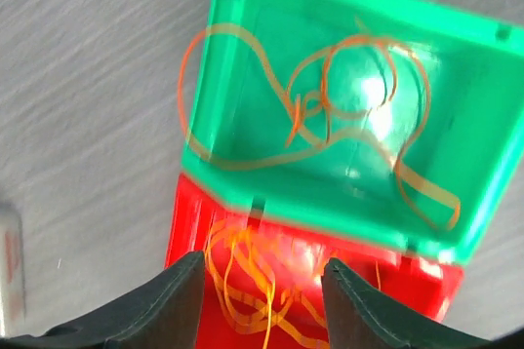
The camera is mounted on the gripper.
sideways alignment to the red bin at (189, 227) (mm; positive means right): -50
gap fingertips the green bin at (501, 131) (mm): 145
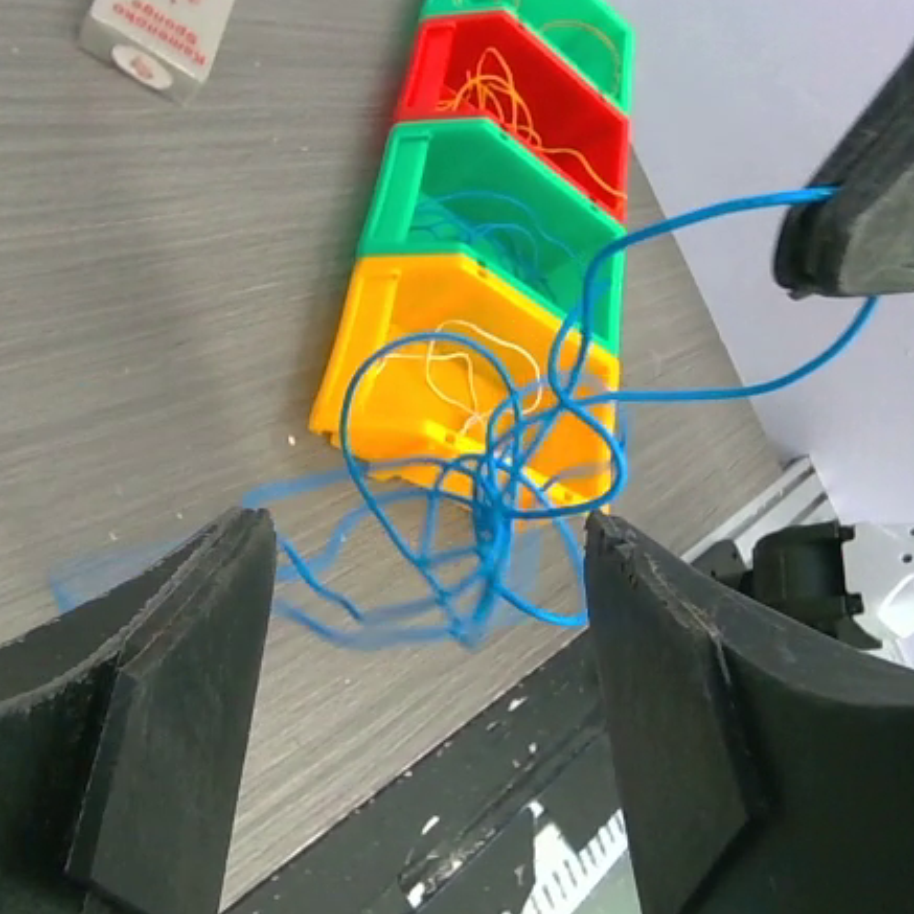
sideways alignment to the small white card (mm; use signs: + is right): -155
